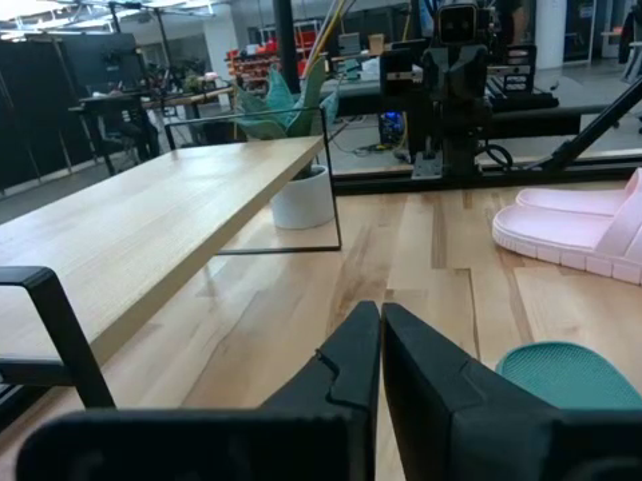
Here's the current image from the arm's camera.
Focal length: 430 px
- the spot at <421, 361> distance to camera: 2.8 inches
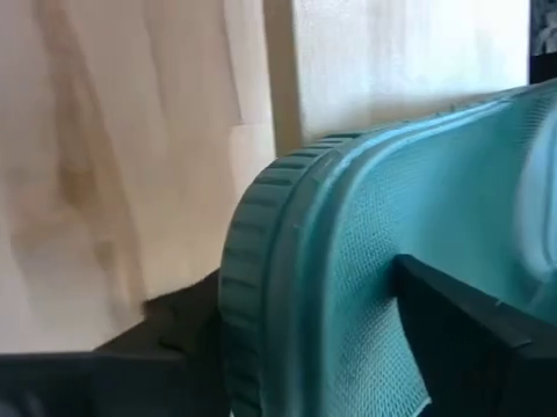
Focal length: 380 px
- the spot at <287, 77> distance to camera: 4.1 inches
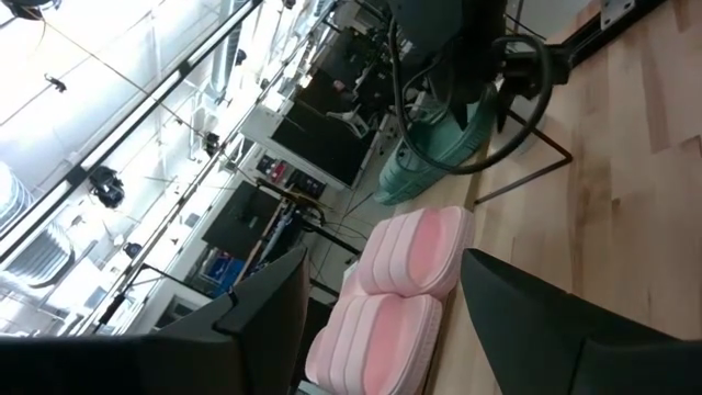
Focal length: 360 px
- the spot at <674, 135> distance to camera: 15.2 inches
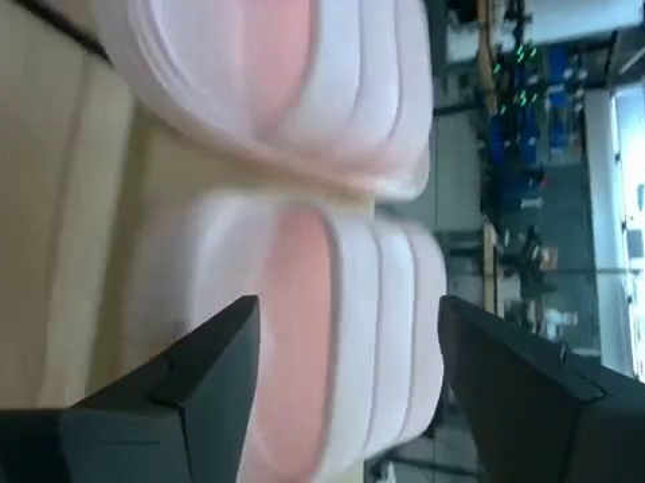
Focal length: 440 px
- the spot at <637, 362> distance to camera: 146.0 inches
